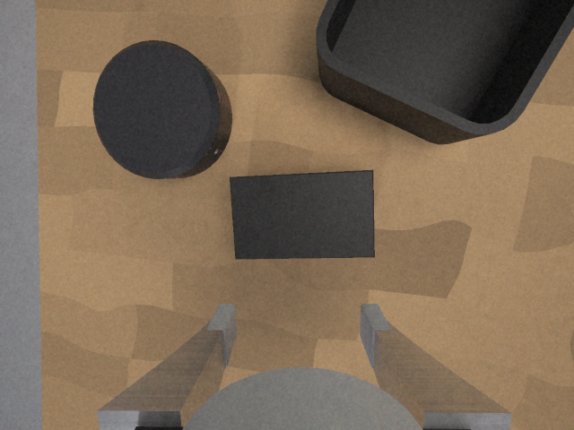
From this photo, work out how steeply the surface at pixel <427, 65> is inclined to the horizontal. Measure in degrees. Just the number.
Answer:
0
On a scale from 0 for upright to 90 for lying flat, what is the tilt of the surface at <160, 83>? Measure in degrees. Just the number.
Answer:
90
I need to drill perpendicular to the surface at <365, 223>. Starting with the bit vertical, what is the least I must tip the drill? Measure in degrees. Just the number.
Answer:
0
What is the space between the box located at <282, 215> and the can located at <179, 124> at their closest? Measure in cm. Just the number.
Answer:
2.3
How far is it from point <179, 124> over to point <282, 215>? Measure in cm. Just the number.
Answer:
8.5
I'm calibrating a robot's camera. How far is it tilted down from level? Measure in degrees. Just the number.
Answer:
79
